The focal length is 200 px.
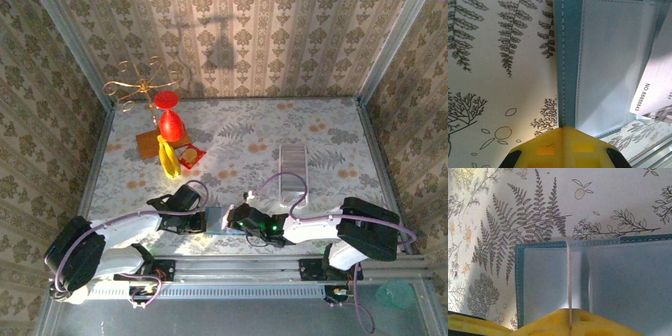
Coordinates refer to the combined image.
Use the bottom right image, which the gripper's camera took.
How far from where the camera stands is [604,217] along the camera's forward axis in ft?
0.42

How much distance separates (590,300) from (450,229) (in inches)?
10.56

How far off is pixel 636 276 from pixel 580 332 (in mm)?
52

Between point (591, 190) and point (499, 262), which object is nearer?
point (591, 190)

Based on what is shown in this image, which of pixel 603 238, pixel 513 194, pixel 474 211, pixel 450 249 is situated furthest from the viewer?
pixel 450 249

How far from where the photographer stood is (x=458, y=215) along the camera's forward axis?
0.954 ft

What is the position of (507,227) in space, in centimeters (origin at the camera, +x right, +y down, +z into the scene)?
(-5.3, -2.5, 20.3)

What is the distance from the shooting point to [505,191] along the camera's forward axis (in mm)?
209

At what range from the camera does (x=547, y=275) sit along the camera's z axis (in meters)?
0.15

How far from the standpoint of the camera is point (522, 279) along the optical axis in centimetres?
17.6

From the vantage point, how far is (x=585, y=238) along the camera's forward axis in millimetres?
137

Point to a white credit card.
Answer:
[569,276]

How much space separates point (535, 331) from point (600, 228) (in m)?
0.08

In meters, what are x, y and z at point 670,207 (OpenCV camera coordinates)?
(0.058, -0.023, 0.101)

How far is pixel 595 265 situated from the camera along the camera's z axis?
12.6 centimetres

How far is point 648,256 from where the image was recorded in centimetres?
10.2
